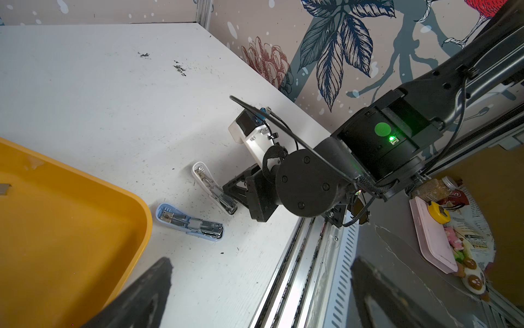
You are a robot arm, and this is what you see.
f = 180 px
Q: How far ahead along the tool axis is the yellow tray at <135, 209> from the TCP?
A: around 0.135 metres
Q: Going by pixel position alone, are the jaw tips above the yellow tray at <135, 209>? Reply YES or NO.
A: NO
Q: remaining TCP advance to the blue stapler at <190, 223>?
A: around 0.159 metres
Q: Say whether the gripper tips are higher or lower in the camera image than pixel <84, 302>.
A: higher
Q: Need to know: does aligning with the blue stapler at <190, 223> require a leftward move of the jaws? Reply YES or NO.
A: YES
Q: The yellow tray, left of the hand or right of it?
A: left
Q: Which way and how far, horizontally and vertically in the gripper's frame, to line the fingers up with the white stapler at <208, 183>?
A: left by 0.098 metres / down by 0.111 metres
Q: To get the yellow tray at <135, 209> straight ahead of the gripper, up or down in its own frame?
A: down
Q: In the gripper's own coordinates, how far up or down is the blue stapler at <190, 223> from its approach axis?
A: down by 0.127 metres
